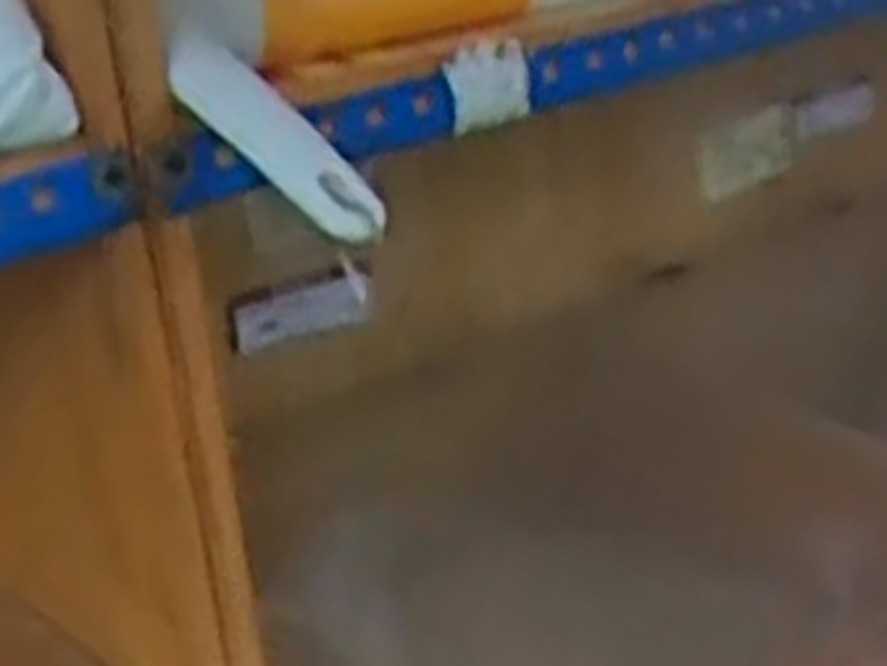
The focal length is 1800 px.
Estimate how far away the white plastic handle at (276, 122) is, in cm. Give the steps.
Endpoints: (168, 41), (382, 237)
Actual size ≈ 10.8 cm
Size in the image = √((382 - 168)² + (237 - 41)²) = 290 px
Depth = focal length · actual size / size in the image = 1800 · 10.8 / 290 = 67.0 cm
